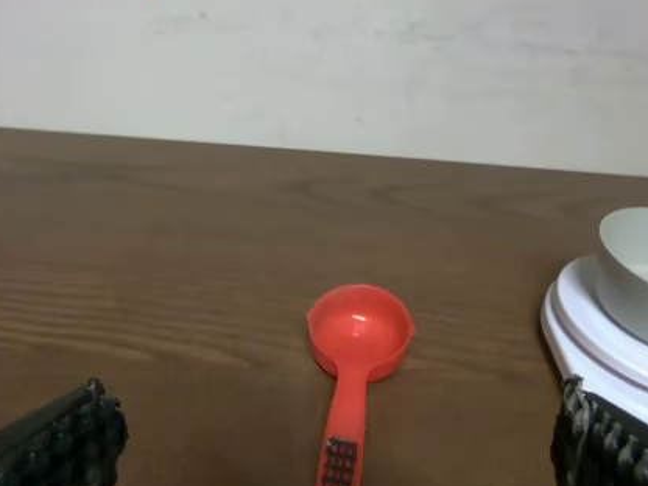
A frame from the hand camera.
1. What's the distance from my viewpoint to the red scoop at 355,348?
approx. 0.326 meters
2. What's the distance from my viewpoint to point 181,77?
approx. 0.570 meters
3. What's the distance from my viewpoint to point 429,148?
approx. 0.599 meters
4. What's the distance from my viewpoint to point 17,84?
approx. 0.587 meters
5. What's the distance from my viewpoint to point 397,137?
approx. 0.593 meters
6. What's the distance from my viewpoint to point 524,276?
approx. 0.414 meters
